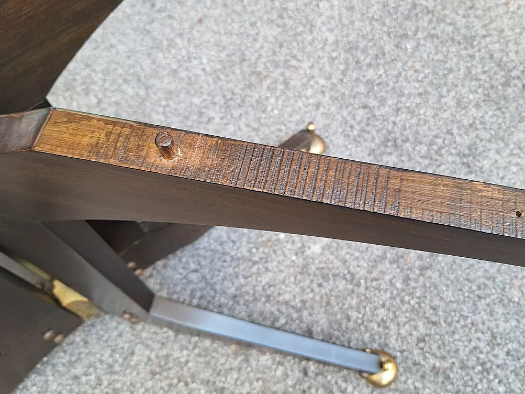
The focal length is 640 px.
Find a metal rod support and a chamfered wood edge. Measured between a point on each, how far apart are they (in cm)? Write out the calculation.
Metal rod support: pixel (259, 335), depth ≈ 56.9 cm
Chamfered wood edge: pixel (306, 173), depth ≈ 30.7 cm
Offset across the image ≈ 14.7 cm
Depth offset = 56.9 - 30.7 = 26.2 cm
Total distance = √(offset across the image² + depth offset²) = √(14.7² + 26.2²) = 30.0 cm
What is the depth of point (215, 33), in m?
0.732
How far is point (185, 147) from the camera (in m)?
0.314
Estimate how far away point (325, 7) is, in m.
0.751
